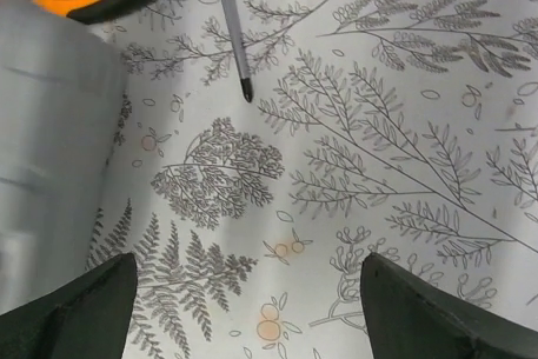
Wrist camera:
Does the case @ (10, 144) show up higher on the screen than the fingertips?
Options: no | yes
yes
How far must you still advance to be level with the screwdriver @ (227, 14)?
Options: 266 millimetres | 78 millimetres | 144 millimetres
144 millimetres
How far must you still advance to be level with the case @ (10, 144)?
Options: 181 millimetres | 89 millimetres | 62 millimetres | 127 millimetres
62 millimetres
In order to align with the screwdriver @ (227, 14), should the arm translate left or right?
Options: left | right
left
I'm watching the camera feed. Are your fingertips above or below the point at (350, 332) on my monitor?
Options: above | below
above
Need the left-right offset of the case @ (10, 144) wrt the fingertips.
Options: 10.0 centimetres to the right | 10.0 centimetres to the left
10.0 centimetres to the left
